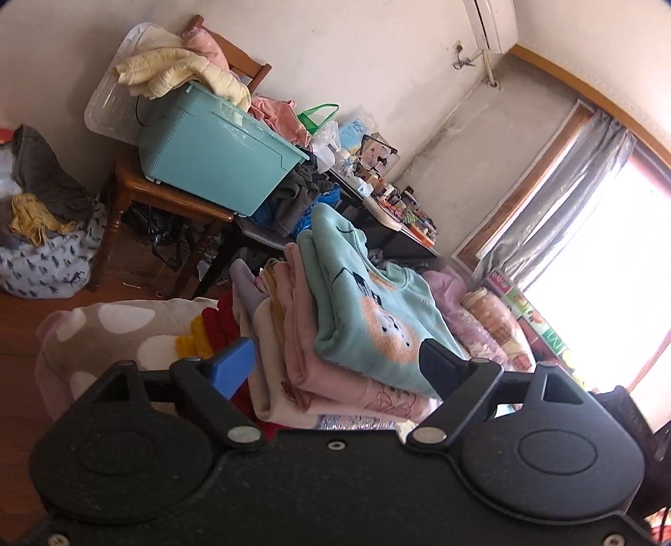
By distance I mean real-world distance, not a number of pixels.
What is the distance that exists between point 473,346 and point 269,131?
4.167 ft

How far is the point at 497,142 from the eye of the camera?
1.92 m

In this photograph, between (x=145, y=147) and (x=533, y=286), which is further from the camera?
(x=533, y=286)

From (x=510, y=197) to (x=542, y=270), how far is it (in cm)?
53.7

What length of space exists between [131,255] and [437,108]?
210.5 centimetres

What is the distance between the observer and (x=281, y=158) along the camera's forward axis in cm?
93.2

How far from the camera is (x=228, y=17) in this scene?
85.1cm

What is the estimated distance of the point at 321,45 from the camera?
1168 millimetres

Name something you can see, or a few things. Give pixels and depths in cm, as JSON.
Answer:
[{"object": "turquoise plastic bin", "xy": [214, 163], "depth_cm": 79.4}]

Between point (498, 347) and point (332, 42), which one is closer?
point (332, 42)

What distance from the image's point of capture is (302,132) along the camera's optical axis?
3.341ft

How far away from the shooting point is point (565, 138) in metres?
1.61

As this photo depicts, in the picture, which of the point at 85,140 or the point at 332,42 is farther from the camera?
the point at 332,42

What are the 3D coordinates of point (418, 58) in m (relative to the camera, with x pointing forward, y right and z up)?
(1.517, 0.489, 1.270)

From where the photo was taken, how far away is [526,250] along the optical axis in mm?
1638

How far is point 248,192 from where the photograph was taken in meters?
0.95

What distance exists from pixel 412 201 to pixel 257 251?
144.6cm

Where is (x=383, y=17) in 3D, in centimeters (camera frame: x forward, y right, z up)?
(119.0, 23.7, 128.1)
